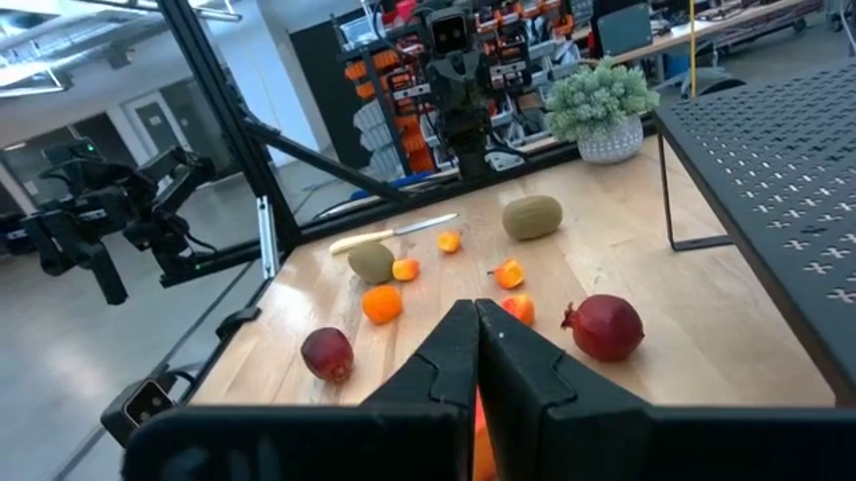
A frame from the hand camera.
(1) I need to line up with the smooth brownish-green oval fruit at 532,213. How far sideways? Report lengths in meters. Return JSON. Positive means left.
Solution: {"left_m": -0.109}
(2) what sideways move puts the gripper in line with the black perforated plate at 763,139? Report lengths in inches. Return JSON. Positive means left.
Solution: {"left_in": -7.0}
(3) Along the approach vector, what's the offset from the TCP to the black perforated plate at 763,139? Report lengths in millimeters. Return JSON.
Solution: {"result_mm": 151}
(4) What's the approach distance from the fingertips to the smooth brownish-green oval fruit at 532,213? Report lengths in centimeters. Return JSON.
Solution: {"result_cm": 39.2}
